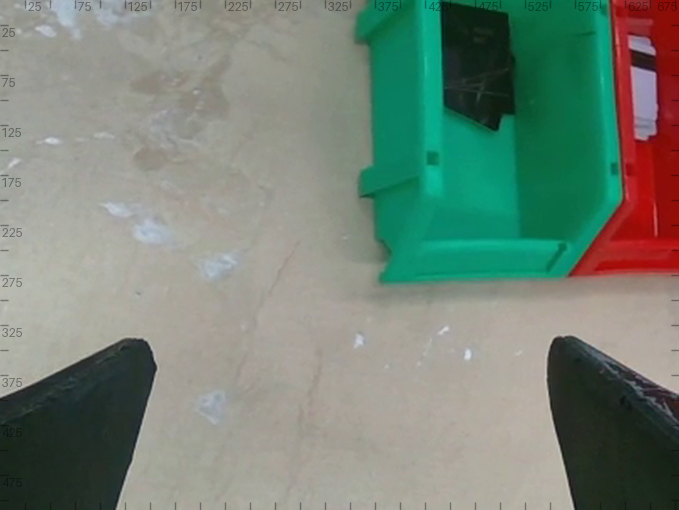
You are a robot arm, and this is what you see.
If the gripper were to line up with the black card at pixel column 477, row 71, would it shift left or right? Right.
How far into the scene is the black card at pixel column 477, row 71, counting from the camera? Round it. 39 cm.
